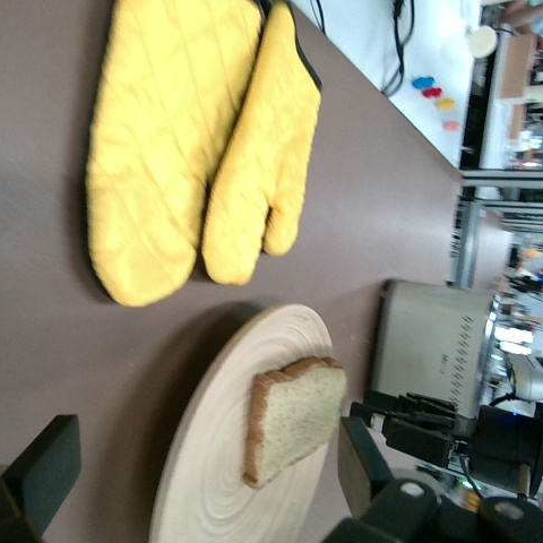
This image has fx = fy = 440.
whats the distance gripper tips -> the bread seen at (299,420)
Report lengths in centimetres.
30.2
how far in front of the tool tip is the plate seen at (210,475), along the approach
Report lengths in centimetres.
20.9
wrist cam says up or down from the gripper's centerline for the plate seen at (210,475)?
down
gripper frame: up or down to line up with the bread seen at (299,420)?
down
